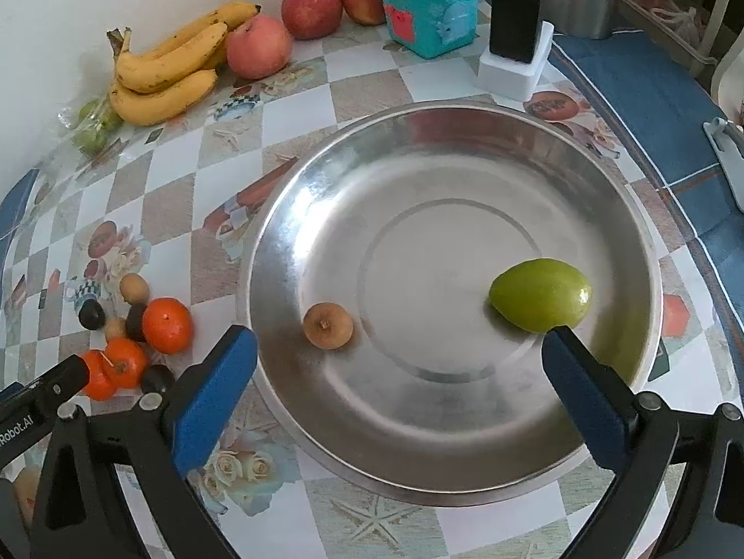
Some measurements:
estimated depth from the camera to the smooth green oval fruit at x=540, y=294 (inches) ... 6.0
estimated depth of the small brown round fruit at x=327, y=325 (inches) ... 6.6
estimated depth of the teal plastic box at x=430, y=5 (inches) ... 9.7
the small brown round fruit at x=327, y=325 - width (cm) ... 2.7
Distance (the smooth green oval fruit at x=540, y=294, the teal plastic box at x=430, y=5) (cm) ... 24.7
